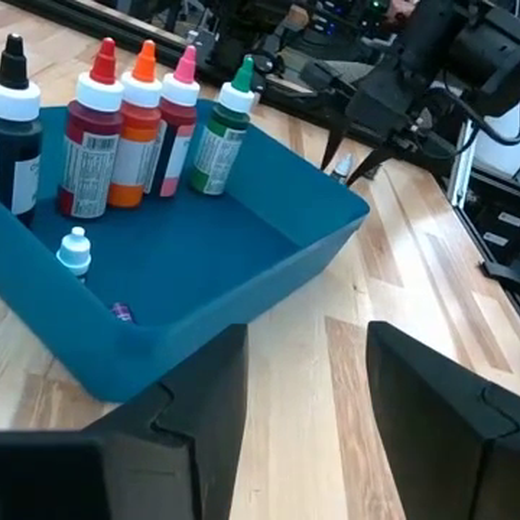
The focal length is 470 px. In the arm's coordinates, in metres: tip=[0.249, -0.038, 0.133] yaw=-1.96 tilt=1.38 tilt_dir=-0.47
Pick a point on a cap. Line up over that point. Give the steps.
Cap: pixel (78, 254)
Spot straight below the gripper: below the image
Offset right in the image ≈ -0.084 m
Offset up in the image ≈ 0.134 m
Image right, in the arm's axes = (cos(yaw), sin(yaw)) = (cos(-1.96), sin(-1.96)) = (-0.379, -0.925)
Image up, in the arm's axes = (-sin(yaw), cos(yaw)) = (0.925, -0.379)
Move = offset right * image right + offset up * image up = -0.084 * (-0.379, -0.925) + 0.134 * (0.925, -0.379) = (0.156, 0.027) m
New position = tip + move = (0.249, -0.038) + (0.156, 0.027) = (0.405, -0.011) m
Distance to move = sqrt(0.156^2 + 0.027^2) = 0.158 m
Lined up before moving (within 0.02 m)? 0.158 >= 0.02, so no
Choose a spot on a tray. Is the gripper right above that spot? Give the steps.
Tray: pixel (202, 257)
Spot straight below the gripper: below the image
Offset right in the image ≈ -0.016 m
Offset up in the image ≈ 0.225 m
Image right, in the arm's axes = (cos(yaw), sin(yaw)) = (cos(-1.96), sin(-1.96)) = (-0.379, -0.925)
Image up, in the arm's axes = (-sin(yaw), cos(yaw)) = (0.925, -0.379)
Move = offset right * image right + offset up * image up = -0.016 * (-0.379, -0.925) + 0.225 * (0.925, -0.379) = (0.214, -0.070) m
New position = tip + move = (0.249, -0.038) + (0.214, -0.070) = (0.463, -0.108) m
Distance to move = sqrt(0.214^2 + (-0.070)^2) = 0.225 m
Lined up (within 0.02 m)? 0.225 >= 0.02, so no
